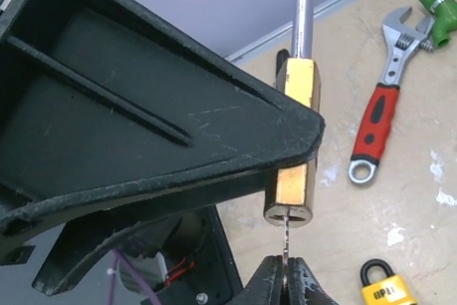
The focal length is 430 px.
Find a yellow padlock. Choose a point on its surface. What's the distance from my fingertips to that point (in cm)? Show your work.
Where the fingertips would meet: at (286, 270), depth ≈ 14.8 cm
Yellow padlock: at (387, 297), depth ≈ 42.1 cm
Ahead = object depth - fingertip depth = 42.1 - 14.8 = 27.3 cm
Right of the fingertips ≈ 9.5 cm
Down from the fingertips ≈ 7.5 cm
Straight-line distance = √(ahead² + right² + down²) = √(27.3² + 9.5² + 7.5²) = 29.9 cm
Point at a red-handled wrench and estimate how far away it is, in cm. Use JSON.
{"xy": [405, 38], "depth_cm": 54.7}
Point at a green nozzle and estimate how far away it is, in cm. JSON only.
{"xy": [455, 15], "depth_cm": 52.6}
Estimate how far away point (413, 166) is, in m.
0.493
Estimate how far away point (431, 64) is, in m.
0.537
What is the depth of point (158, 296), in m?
0.519
